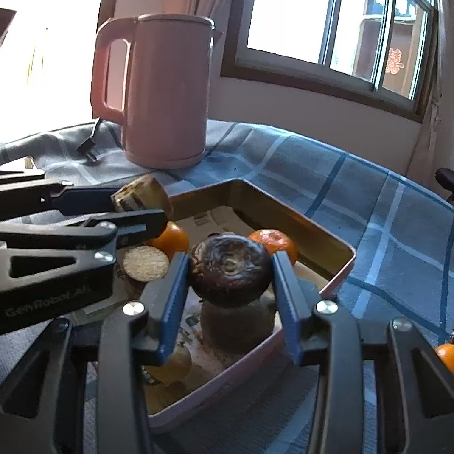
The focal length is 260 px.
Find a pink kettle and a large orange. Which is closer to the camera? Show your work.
Pink kettle: pixel (161, 117), depth ≈ 35.2 cm
Large orange: pixel (274, 240), depth ≈ 20.8 cm
Comparison: 20.8 < 35.2
Answer: large orange
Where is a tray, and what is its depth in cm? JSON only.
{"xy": [326, 259], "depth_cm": 21.4}
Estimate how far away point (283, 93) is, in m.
1.22
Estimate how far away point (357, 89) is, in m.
1.43
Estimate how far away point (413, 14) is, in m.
1.35
